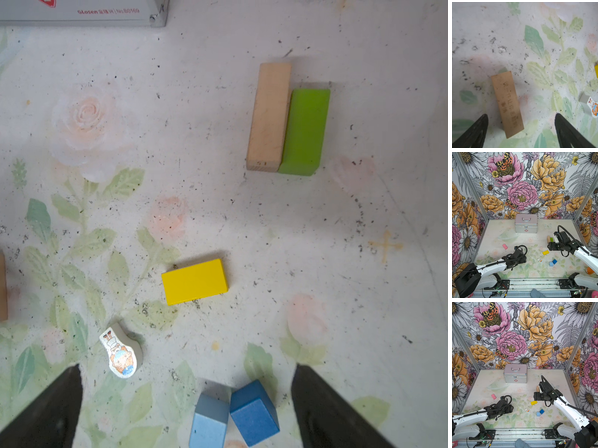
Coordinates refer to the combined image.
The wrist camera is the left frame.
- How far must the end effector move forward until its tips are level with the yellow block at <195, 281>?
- 13.3 centimetres
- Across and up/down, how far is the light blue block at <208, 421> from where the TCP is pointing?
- 2.0 centimetres right, 14.1 centimetres down
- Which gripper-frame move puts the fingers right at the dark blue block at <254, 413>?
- 5.7 centimetres right, 12.7 centimetres down, 6.2 centimetres forward
